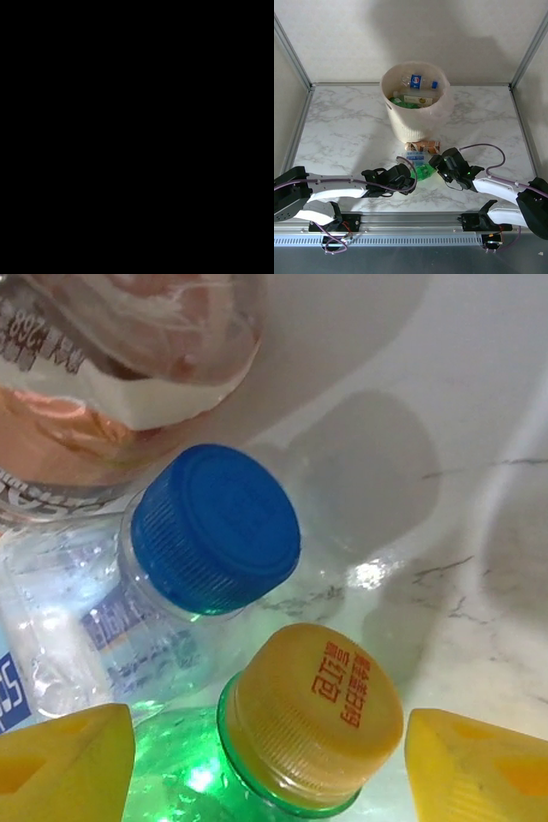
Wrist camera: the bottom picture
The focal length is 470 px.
Tell me how far into the scene the yellow cap near (310, 714) sits, measured from the camera.
[1] 3.2 inches
[2] 0.5 inches
[3] 1.8 inches
[4] 1.0 inches
Answer: [1]
Say the move that gets the fingers lined up with the yellow cap near (310, 714).
Answer: 0.3 inches to the right, 0.5 inches up
